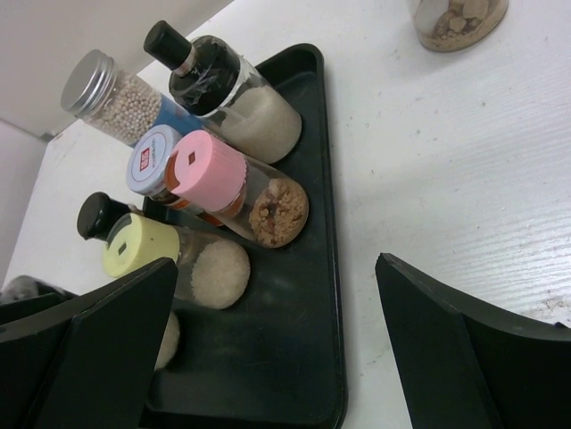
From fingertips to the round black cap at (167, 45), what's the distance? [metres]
Around 0.183 m, I'd say.

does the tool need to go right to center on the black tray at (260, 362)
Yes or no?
no

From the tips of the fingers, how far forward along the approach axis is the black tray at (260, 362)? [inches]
Around 0.3 in to go.

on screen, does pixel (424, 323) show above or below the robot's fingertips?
In the photo, pixel (424, 323) is below the robot's fingertips.

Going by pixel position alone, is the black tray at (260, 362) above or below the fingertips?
The black tray at (260, 362) appears below the fingertips in the frame.

